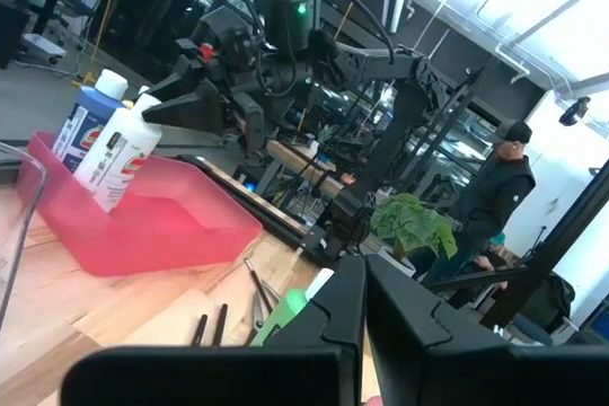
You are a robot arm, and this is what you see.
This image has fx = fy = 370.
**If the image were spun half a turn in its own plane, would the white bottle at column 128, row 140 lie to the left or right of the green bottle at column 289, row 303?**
Right.

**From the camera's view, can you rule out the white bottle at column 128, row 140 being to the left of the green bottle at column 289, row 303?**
No.

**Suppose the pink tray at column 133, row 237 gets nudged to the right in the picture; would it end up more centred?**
Yes.

